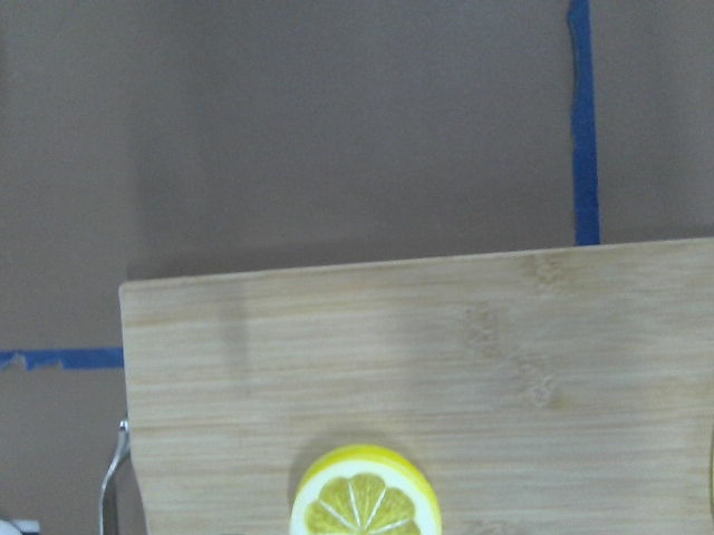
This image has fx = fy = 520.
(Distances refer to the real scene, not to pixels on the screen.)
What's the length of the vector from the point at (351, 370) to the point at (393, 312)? 1.2 inches.
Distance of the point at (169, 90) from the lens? 9.7 inches.
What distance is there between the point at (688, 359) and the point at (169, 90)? 10.2 inches.
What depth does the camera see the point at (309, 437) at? 9.0 inches.
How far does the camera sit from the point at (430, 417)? 8.8 inches.
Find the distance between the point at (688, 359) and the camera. 8.3 inches.
